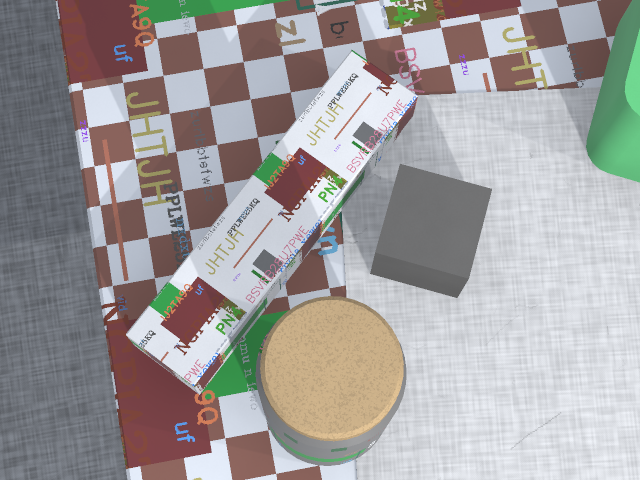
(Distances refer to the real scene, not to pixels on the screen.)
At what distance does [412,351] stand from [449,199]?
87 mm

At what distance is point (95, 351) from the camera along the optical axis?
1.53 m

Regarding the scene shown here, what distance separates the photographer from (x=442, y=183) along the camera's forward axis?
63.0 cm

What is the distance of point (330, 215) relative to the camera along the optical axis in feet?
2.14

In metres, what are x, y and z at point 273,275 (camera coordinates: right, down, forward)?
(-0.024, 0.018, 0.630)

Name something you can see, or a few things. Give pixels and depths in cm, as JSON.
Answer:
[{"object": "box", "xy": [273, 222], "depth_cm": 63.7}, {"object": "cube", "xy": [431, 231], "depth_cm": 62.4}]

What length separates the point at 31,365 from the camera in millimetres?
1527

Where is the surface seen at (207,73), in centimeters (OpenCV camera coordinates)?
(-6.3, -9.4, 69.7)

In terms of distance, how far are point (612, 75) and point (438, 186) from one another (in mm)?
118

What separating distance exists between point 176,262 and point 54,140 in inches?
38.49

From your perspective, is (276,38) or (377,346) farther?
(276,38)

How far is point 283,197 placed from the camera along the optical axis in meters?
0.64

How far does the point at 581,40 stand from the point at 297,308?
0.28 metres

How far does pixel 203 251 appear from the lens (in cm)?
63.3

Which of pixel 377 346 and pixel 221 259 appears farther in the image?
pixel 221 259

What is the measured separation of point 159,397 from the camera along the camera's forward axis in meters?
0.65

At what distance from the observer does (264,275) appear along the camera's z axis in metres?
0.63
